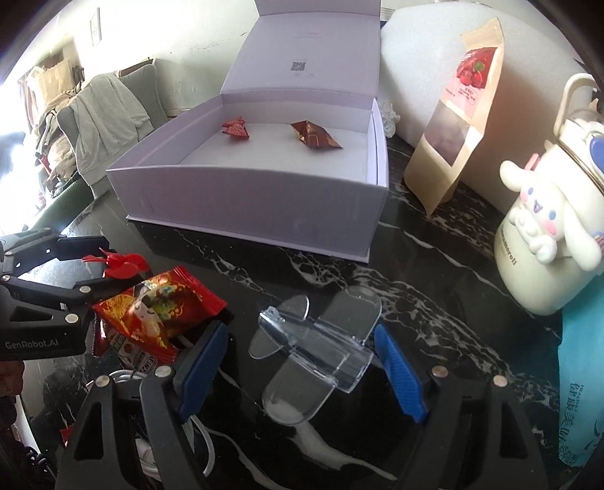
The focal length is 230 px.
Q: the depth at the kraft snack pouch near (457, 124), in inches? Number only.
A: 4.8
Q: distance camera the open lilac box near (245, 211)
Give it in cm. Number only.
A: 14.2
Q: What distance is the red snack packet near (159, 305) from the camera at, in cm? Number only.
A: 10.6
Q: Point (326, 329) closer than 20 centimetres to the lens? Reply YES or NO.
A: YES.
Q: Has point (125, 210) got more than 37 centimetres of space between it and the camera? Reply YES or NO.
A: NO.
